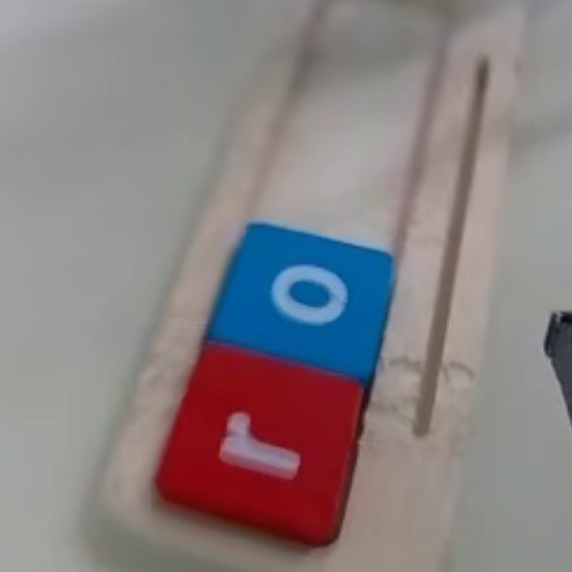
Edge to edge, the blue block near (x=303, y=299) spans 3.3 cm.
